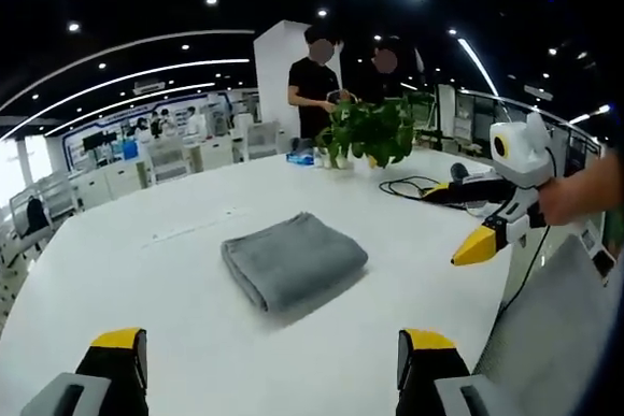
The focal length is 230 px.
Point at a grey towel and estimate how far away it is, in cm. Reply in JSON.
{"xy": [293, 259], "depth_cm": 33.1}
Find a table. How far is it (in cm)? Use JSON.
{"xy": [214, 398], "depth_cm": 18.0}
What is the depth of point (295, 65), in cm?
135.4
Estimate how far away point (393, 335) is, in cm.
23.2
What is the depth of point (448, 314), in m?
0.24
